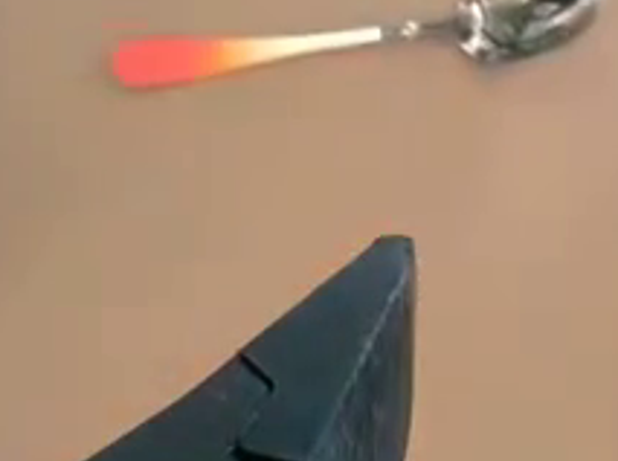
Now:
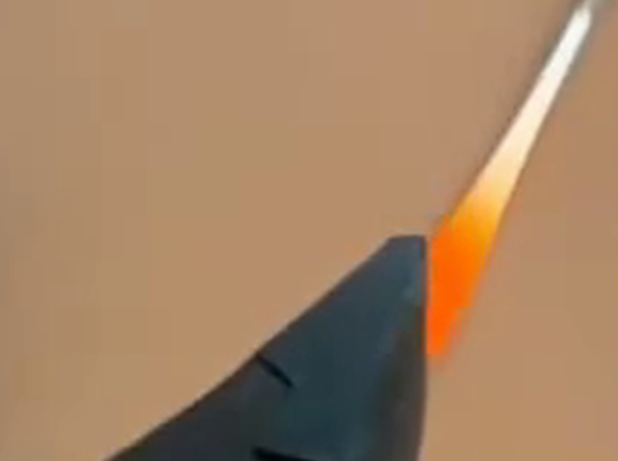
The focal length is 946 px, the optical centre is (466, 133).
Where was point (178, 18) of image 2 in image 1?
[217, 83]
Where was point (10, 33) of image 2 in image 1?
[93, 50]
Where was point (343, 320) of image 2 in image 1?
on the gripper
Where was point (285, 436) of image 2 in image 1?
on the gripper
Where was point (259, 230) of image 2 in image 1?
[216, 253]
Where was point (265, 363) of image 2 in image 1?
on the gripper
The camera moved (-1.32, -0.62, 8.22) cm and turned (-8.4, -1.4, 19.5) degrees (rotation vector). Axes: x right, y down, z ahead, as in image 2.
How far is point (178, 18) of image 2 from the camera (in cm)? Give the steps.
Same point in image 1: (217, 83)
Lens distortion: small
Without the rotation = (217, 83) rotated by (8.4, 1.4, -19.5) degrees = (212, 29)
Disparity in x = 212 - 178 = 34 px
Pixels from centre = 212 - 466 = -254 px
Depth = (focal length × move right - pixels from centre × move ahead) / disparity = (946 × (-1.32) - (-254) × 8.22) / 34 = (-1248.72 - (-2087.88)) / 34 = 839.16 / 34 = 24.7 cm
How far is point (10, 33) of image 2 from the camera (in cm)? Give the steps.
Same point in image 1: (93, 50)
Lens distortion: small
Without the rotation = (93, 50) rotated by (8.4, 1.4, -19.5) degrees = (84, 39)
Disparity in x = 84 - 10 = 74 px
Pixels from centre = 84 - 466 = -382 px
Depth = (focal length × move right - pixels from centre × move ahead) / disparity = (946 × (-1.32) - (-382) × 8.22) / 74 = (-1248.72 - (-3140.04)) / 74 = 1891.32 / 74 = 25.6 cm
